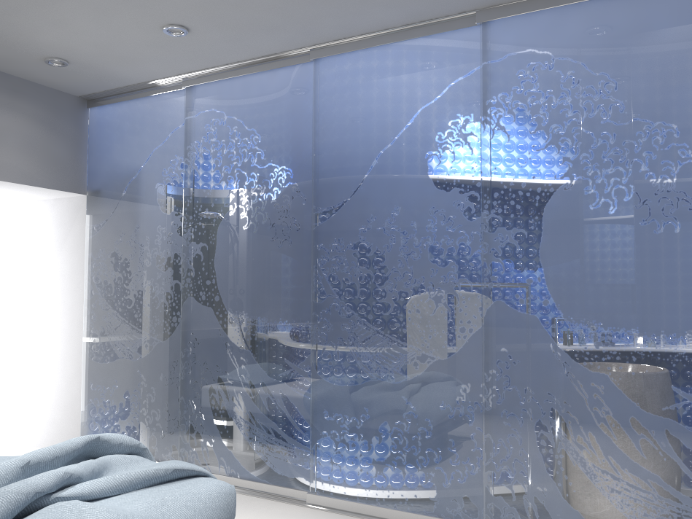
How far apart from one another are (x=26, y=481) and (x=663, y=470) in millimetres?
2617

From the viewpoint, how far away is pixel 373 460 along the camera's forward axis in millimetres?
3620

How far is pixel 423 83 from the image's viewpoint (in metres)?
3.58

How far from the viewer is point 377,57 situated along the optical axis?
373 centimetres

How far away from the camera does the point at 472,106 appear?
3.43 meters

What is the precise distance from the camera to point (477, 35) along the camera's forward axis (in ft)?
11.3

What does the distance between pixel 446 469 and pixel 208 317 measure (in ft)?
6.00

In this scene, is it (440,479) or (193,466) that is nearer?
(193,466)

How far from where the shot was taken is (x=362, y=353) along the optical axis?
369 cm

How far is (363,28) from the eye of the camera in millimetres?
3663

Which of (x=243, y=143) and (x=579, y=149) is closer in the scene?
(x=579, y=149)

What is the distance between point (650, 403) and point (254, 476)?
2.35 m

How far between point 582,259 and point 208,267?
237cm

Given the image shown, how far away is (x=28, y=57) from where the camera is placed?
4.12 metres

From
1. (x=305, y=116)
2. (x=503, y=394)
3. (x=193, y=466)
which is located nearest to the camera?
(x=193, y=466)

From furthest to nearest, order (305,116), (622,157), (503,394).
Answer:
(305,116) → (503,394) → (622,157)

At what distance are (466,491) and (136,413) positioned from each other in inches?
96.7

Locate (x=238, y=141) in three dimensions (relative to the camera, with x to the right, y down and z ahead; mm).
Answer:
(-708, -773, 4231)

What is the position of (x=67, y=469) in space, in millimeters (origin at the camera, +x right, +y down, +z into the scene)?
(-1063, 803, 2455)

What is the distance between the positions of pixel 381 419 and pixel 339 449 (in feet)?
1.09

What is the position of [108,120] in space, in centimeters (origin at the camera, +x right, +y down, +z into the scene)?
(-181, -106, 489)

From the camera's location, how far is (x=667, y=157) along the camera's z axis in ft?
9.67

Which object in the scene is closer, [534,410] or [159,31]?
[534,410]
